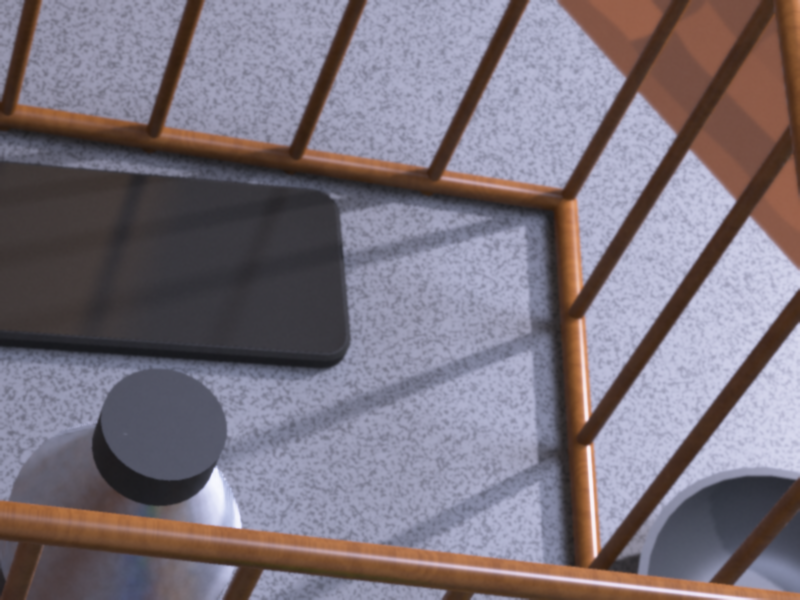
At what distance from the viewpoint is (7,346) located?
2.466ft

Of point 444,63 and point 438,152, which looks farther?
point 444,63

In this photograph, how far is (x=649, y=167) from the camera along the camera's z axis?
2.845ft

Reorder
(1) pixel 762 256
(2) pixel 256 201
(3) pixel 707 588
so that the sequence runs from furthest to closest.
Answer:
(1) pixel 762 256 → (2) pixel 256 201 → (3) pixel 707 588

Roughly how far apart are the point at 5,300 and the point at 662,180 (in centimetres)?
20.9

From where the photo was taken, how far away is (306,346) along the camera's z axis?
0.775m

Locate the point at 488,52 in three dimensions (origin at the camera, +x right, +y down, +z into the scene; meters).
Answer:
(0.028, -0.079, 0.769)

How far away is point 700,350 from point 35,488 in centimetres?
31.0

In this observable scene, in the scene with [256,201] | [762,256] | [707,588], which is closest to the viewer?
[707,588]

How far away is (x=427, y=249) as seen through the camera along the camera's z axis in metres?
0.820

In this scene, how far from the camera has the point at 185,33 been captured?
757mm

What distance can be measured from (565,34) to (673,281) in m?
0.110

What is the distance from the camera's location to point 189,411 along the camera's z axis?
565 mm

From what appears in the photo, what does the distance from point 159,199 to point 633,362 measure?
16.8 cm

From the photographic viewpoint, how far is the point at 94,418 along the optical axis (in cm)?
74.9

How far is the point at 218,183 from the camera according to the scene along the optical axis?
0.800 meters

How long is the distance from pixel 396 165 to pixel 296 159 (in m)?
0.035

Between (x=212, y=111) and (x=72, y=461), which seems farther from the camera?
(x=212, y=111)

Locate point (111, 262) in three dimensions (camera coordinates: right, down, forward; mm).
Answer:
(-93, -12, 772)

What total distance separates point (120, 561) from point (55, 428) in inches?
6.82

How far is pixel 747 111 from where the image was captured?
75.51 inches

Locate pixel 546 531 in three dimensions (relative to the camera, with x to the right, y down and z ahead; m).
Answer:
(0.047, 0.075, 0.772)

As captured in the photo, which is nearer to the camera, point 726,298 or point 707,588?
point 707,588
